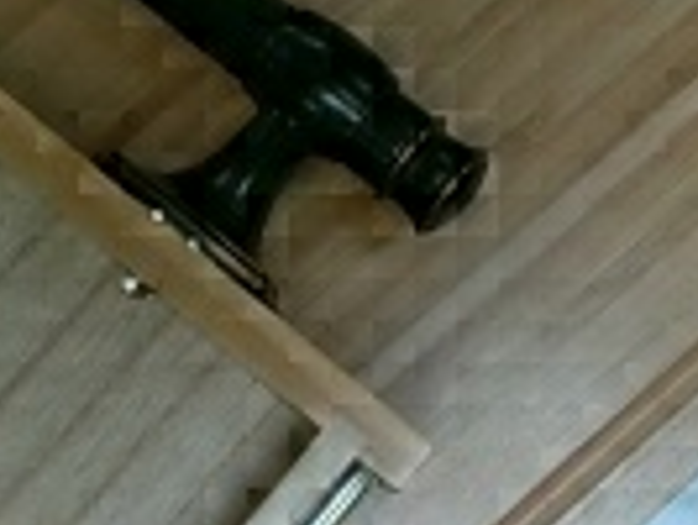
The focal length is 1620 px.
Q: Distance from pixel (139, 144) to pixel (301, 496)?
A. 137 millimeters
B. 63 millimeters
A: A
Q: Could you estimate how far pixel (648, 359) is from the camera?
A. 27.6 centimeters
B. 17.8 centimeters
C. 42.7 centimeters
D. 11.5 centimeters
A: C
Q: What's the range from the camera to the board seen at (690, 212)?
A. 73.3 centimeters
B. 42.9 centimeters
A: B
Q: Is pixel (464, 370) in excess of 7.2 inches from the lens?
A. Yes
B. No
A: A
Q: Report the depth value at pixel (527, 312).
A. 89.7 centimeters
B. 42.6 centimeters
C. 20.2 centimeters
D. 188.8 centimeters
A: B
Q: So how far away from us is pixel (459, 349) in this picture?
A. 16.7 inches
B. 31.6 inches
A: A
